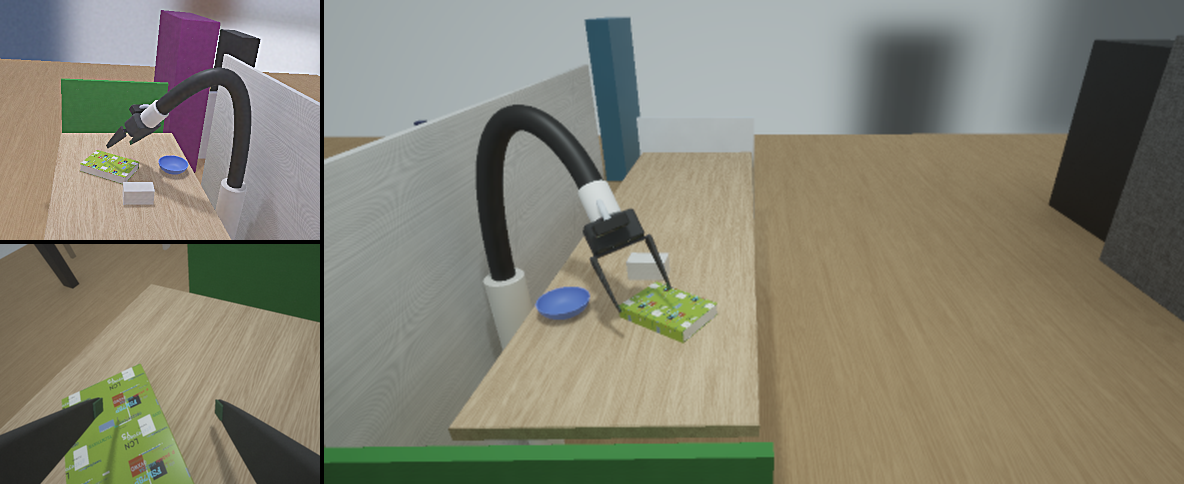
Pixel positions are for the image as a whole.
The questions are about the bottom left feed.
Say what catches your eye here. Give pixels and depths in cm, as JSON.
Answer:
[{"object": "book", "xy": [126, 448], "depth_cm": 17.5}]

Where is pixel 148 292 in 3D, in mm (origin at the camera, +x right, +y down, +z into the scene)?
(-27, -168, 387)

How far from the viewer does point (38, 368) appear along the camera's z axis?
1.320m

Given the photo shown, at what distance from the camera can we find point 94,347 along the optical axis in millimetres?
318

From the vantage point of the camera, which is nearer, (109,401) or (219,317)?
(109,401)

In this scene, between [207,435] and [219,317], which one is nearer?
[207,435]

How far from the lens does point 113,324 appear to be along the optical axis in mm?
345

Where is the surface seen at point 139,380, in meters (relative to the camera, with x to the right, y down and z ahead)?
(-0.028, 0.023, 0.220)

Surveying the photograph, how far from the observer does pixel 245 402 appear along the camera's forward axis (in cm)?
20.5

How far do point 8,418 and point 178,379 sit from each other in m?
1.410

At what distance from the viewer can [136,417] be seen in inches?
7.55

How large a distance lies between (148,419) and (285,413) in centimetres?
16.5

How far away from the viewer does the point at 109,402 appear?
0.210m

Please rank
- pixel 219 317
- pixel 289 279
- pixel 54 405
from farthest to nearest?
pixel 289 279 > pixel 219 317 > pixel 54 405

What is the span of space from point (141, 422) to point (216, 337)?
186 millimetres

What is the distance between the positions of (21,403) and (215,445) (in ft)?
4.725

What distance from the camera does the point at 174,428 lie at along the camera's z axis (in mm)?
204

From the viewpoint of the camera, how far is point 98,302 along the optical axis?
5.549ft
